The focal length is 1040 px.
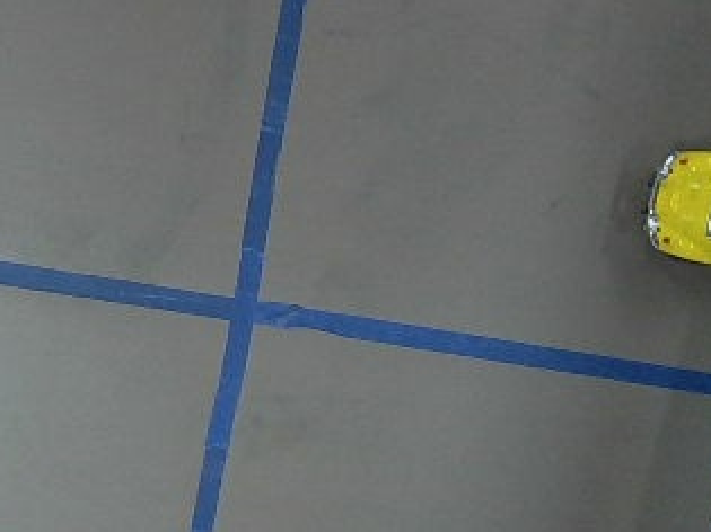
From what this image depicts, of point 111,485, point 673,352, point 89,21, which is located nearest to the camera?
point 89,21

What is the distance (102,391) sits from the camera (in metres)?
0.445

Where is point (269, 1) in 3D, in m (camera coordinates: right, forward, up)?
(-0.036, 0.434, 0.109)

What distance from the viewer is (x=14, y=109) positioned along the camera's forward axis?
0.423m

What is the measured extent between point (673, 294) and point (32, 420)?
0.290 m

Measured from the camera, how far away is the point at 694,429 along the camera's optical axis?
49.2 cm

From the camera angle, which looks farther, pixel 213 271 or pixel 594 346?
pixel 594 346

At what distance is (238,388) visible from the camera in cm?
45.5

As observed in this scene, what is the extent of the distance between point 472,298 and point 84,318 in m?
0.170

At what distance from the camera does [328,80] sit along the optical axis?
44.2cm

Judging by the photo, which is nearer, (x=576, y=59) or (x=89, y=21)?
(x=89, y=21)

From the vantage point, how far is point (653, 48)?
464mm

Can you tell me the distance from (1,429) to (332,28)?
0.223m

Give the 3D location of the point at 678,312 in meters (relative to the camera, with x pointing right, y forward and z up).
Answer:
(0.143, 0.483, -0.021)

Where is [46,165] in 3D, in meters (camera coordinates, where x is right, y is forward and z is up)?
(-0.129, 0.428, 0.042)

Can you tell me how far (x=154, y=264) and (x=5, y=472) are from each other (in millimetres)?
114

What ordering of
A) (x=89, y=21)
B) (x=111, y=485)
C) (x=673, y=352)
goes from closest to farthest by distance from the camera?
(x=89, y=21), (x=111, y=485), (x=673, y=352)

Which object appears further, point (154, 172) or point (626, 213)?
point (626, 213)

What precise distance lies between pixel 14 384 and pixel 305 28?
196mm

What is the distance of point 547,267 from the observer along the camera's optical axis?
1.542 ft

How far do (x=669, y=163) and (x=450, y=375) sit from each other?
0.423ft

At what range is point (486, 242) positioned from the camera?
1.522 feet

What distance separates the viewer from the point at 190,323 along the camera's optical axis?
1.468 ft
